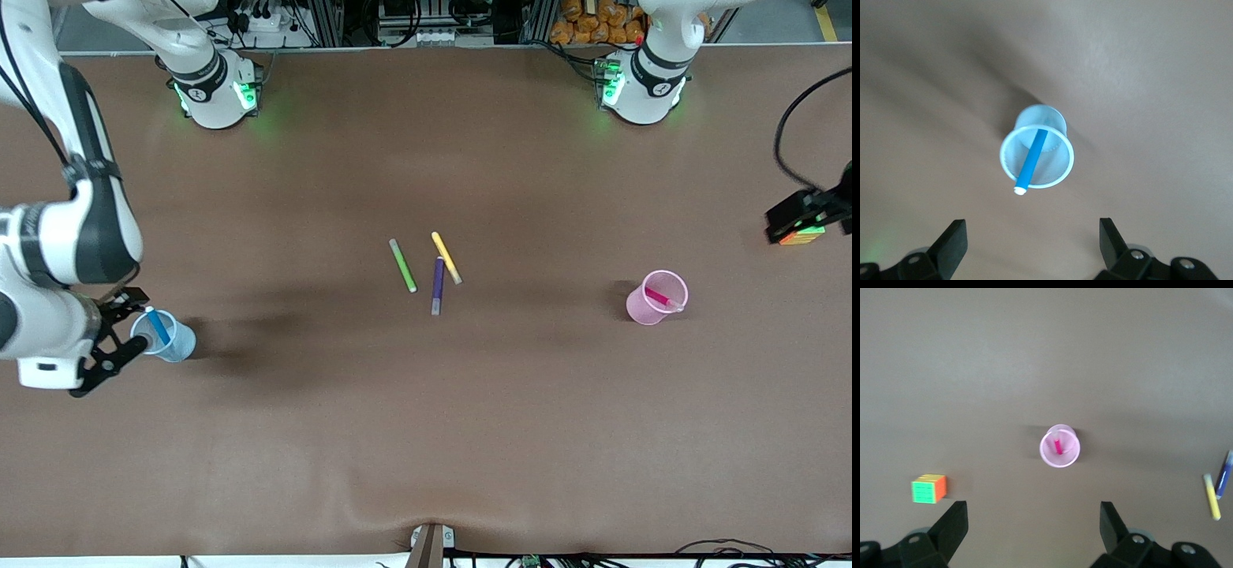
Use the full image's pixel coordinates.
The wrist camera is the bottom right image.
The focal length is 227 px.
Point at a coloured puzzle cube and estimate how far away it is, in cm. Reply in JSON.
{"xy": [929, 488], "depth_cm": 59.9}
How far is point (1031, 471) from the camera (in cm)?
63.2
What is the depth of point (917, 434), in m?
0.637
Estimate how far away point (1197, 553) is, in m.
0.093
